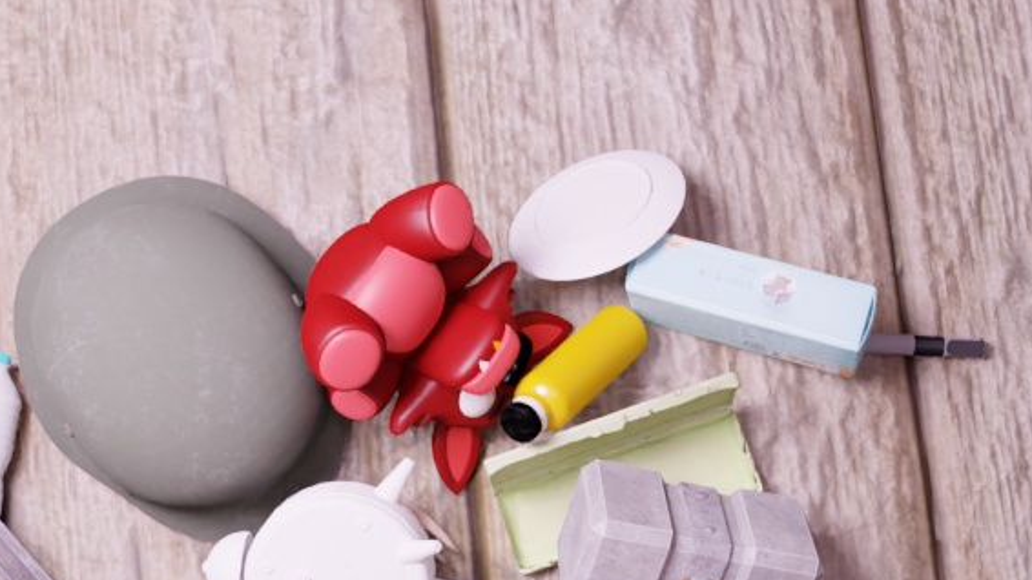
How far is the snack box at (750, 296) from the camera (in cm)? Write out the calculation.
Opposite edges: (626, 271), (871, 334)
Actual span ≈ 18.0 cm
Span in the image = √((871 − 626)² + (334 − 271)²) = 253 px
Focal length ≈ 1670 px
Distance = focal length × actual span / span in the image = 1670 × 18.0 / 253 = 118.8 cm
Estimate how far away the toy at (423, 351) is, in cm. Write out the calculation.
Opposite edges: (470, 201), (330, 405)
Actual span ≈ 16.9 cm
Span in the image = √((470 − 330)² + (405 − 201)²) = 247 px
Distance = focal length × actual span / span in the image = 1670 × 16.9 / 247 = 114.3 cm
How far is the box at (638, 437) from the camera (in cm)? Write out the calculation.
Opposite edges: (502, 521), (742, 428)
Actual span ≈ 18.1 cm
Span in the image = √((742 − 502)² + (521 − 428)²) = 257 px
Distance = focal length × actual span / span in the image = 1670 × 18.1 / 257 = 117.6 cm
